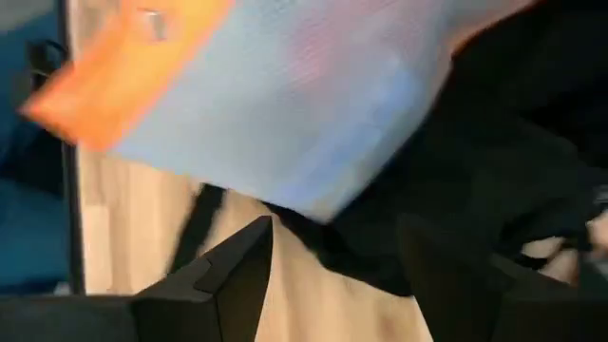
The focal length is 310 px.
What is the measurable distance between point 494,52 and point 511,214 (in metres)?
0.132

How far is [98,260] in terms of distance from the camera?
1.143ft

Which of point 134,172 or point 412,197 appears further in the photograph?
point 134,172

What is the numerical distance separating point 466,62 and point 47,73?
429mm

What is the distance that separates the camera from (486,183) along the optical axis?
0.233 metres

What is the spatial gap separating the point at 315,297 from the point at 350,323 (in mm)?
42

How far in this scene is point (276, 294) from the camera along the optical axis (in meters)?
0.321

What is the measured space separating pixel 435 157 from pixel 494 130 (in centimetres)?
4.7

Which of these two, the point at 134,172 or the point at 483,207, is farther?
the point at 134,172

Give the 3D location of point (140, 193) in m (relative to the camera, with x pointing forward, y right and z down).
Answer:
(0.346, -0.189, 0.022)

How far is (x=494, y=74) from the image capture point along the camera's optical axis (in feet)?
0.815

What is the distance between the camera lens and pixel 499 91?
9.67 inches

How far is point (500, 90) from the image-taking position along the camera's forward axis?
246mm

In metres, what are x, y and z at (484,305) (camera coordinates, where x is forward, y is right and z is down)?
(0.063, 0.037, 0.027)

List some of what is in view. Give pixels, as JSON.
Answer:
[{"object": "pouch", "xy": [286, 104]}]

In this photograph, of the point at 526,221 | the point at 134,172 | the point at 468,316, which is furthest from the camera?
the point at 134,172

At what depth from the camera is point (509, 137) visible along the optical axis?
23.0cm

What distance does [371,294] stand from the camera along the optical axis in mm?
309
